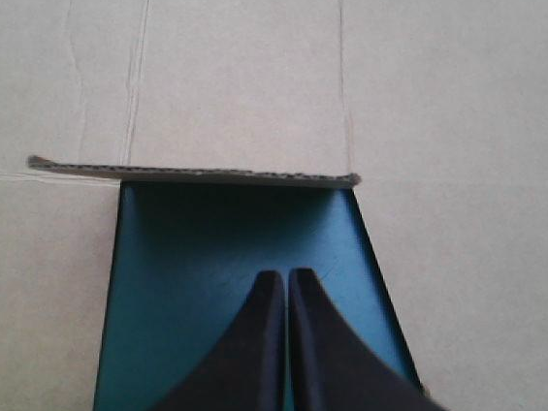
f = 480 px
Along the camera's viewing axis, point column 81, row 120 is 0.228m out.
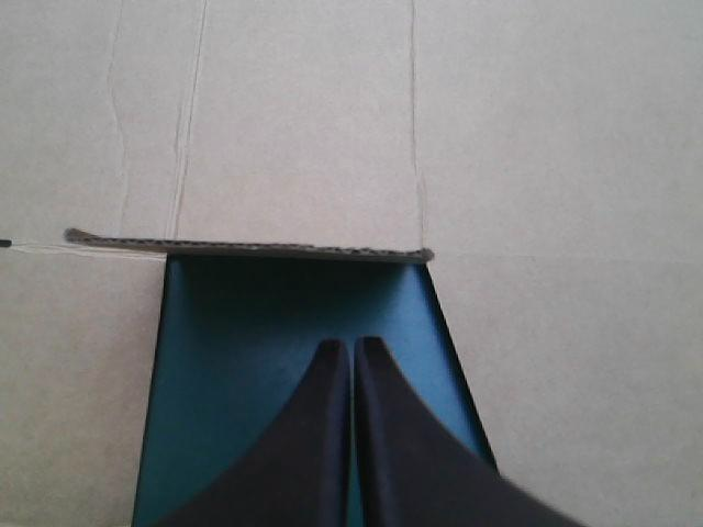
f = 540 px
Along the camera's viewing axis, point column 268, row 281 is 0.193m out.
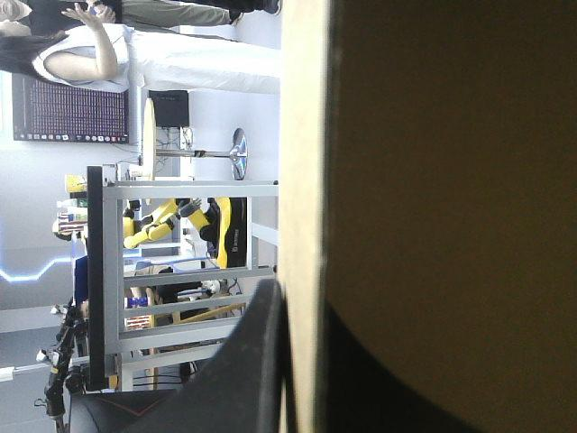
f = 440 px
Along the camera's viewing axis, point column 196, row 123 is 4.456m out.
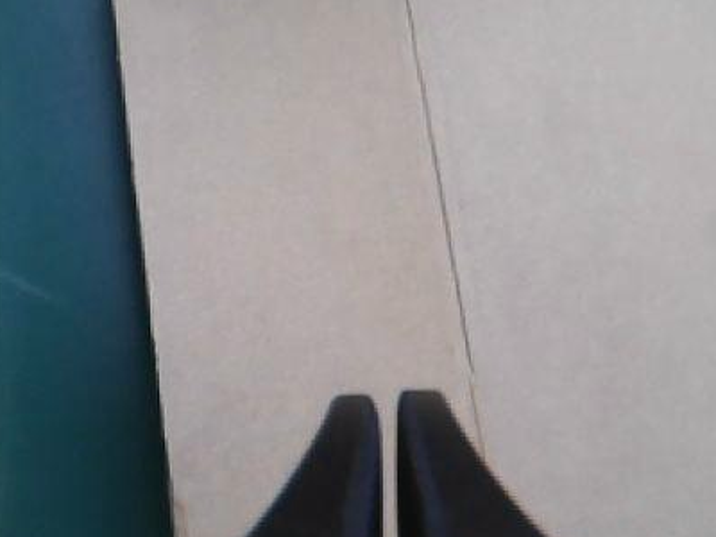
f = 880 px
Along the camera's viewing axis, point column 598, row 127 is 0.308m out.
